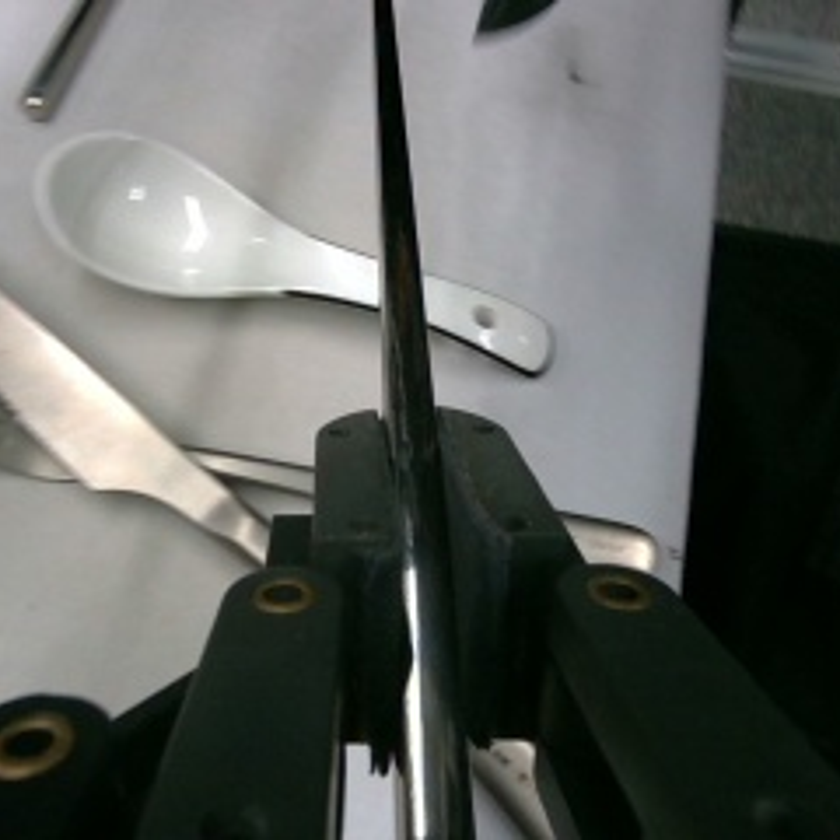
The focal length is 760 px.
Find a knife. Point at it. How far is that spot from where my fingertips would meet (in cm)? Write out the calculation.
Where the fingertips would meet: at (407, 470), depth ~ 11.4 cm
Knife: at (110, 446), depth ~ 17.7 cm
Ahead = object depth - fingertip depth = 17.7 - 11.4 = 6.3 cm
Right of the fingertips ~ -6.4 cm
Down from the fingertips ~ -0.1 cm
Distance = sqrt(ahead**2 + right**2 + down**2) = sqrt(6.3**2 + (-6.4)**2 + (-0.1)**2) = 9.0 cm
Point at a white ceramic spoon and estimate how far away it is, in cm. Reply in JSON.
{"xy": [148, 218], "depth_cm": 19.5}
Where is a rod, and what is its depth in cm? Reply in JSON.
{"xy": [432, 799], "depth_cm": 7.1}
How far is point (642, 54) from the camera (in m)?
0.237
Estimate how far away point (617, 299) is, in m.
0.204
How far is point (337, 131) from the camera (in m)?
0.224
